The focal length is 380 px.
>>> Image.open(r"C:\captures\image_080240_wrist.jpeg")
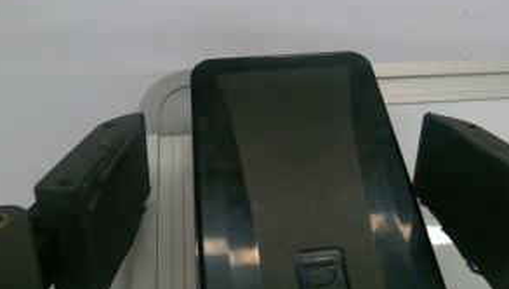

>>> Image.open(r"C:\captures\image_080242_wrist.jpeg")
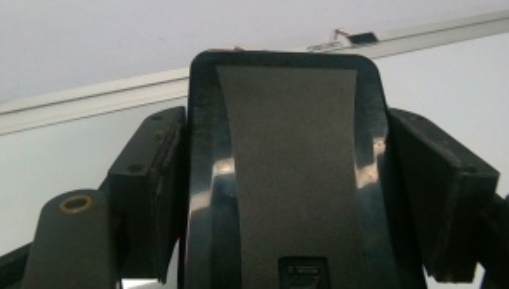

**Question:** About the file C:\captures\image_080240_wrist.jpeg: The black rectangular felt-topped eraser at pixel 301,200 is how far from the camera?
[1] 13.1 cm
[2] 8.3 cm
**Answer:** [2] 8.3 cm

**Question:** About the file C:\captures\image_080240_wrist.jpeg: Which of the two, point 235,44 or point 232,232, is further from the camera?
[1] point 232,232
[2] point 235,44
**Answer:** [2] point 235,44

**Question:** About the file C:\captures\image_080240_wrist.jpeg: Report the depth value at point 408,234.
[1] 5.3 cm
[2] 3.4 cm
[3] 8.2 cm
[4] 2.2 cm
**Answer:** [3] 8.2 cm

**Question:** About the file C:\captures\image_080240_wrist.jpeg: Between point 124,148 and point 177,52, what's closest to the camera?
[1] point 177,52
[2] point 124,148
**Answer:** [2] point 124,148

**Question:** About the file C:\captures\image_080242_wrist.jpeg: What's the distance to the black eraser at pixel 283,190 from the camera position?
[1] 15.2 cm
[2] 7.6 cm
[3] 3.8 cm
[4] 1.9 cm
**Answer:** [2] 7.6 cm

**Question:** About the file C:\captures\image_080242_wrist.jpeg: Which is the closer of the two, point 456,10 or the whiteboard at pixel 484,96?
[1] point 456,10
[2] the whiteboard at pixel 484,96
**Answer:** [2] the whiteboard at pixel 484,96

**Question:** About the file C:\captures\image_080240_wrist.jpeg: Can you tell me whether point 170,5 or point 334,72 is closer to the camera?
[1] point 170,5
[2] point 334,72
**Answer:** [2] point 334,72

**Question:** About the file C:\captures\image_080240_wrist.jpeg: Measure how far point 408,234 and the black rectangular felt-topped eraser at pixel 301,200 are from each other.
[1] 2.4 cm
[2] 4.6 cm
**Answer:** [1] 2.4 cm

